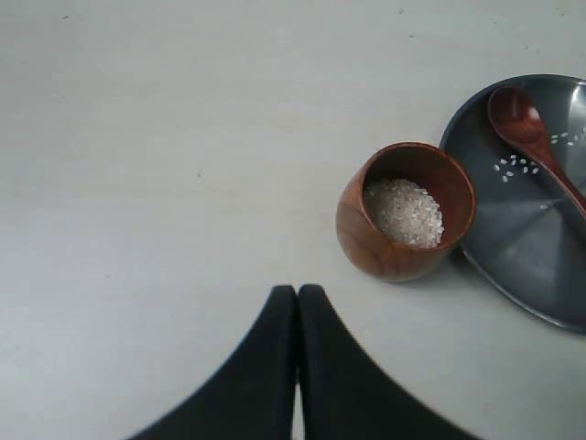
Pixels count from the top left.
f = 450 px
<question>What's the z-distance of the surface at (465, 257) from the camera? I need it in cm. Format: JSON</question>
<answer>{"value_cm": 32.0}</answer>
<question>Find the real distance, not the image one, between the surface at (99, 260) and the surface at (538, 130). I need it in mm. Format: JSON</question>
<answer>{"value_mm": 338}</answer>
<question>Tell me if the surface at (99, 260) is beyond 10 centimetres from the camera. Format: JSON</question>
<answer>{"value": true}</answer>
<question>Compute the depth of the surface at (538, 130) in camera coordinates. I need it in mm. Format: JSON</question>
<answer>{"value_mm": 355}</answer>
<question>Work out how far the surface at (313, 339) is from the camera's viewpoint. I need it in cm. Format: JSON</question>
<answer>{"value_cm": 8.7}</answer>
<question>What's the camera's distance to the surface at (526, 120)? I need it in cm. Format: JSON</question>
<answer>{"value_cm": 35.9}</answer>
